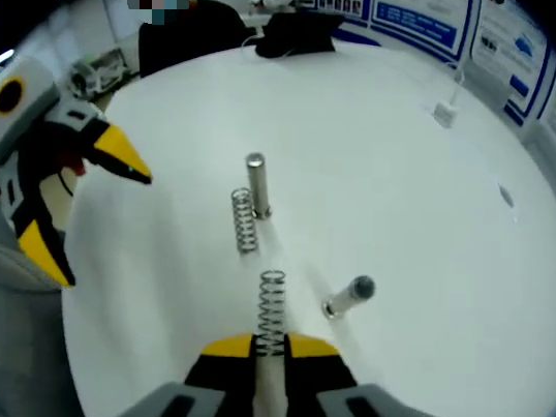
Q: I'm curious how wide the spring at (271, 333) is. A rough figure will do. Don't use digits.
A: sixteen millimetres
